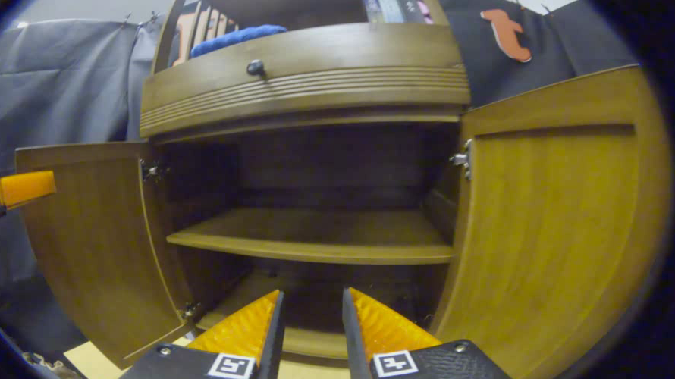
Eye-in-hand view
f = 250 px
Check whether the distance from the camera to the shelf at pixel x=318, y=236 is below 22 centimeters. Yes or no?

No.

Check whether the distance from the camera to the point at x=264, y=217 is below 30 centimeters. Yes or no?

No.

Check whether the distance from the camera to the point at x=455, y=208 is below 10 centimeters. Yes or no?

No.

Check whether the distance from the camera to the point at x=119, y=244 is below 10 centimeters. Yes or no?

No.

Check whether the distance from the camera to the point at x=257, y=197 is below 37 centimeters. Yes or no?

No.

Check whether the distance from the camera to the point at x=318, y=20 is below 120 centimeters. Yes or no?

Yes.

